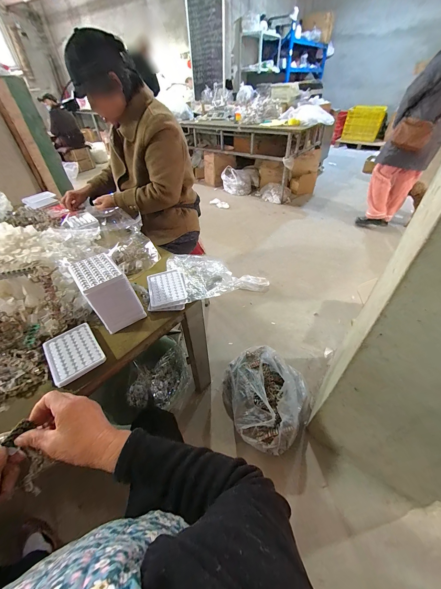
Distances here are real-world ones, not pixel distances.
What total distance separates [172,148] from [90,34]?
403 millimetres

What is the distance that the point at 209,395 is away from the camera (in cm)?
116.3

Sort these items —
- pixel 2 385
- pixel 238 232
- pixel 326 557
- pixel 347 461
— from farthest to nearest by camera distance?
1. pixel 238 232
2. pixel 347 461
3. pixel 326 557
4. pixel 2 385

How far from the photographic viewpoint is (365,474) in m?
0.867

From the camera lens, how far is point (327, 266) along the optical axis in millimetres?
1843

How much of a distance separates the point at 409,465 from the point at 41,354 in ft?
3.636

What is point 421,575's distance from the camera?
0.730 m

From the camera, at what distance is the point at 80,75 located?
81.1cm

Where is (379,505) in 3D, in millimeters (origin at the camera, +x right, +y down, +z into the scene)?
(563, 745, 820)

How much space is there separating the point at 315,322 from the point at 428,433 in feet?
2.901

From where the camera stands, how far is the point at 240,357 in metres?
1.148

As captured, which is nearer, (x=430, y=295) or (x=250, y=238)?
(x=430, y=295)

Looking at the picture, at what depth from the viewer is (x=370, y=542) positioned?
78.5 centimetres

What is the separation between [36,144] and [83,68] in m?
1.838

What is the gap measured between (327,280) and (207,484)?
168.5 centimetres

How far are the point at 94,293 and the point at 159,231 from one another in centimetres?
68.1

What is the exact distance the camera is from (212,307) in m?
1.569

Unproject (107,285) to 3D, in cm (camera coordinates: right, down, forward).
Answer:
(-24.2, -1.9, 49.6)

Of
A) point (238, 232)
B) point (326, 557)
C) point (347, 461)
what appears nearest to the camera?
point (326, 557)

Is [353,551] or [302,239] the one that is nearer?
[353,551]

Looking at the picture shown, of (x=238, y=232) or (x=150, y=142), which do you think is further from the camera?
(x=238, y=232)

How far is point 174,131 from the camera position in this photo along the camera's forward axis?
2.968 ft

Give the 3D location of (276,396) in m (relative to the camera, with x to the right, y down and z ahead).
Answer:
(0.248, 0.454, 1.037)
